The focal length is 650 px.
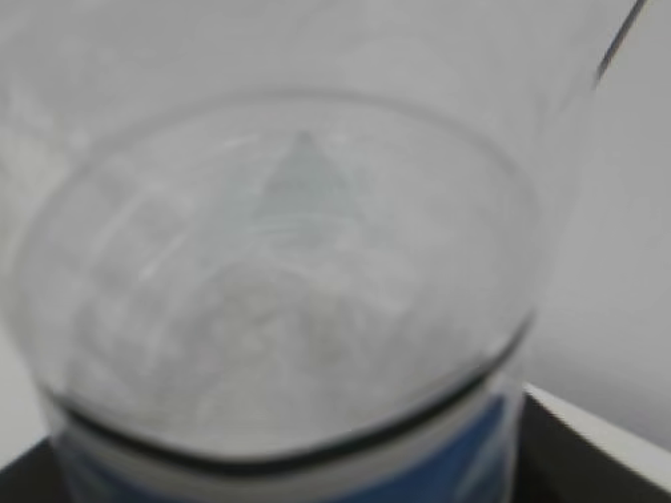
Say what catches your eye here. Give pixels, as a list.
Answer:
- bottle [270, 302]

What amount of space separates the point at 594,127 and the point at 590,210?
44 millimetres

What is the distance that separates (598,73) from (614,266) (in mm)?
101

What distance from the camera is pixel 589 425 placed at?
0.30 m

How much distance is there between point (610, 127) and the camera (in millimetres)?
319

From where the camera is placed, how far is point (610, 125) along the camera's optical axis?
31.9 centimetres

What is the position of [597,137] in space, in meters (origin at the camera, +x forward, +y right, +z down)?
(0.322, 0.127, -0.055)

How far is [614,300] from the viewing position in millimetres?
355

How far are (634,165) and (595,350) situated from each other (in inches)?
4.22

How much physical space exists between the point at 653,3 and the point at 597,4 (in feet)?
0.07

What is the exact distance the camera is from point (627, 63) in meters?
0.31

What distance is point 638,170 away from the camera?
32.4cm

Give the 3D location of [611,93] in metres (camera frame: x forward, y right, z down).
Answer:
(0.313, 0.130, -0.074)

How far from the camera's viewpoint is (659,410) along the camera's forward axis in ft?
1.17

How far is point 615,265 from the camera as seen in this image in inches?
13.66
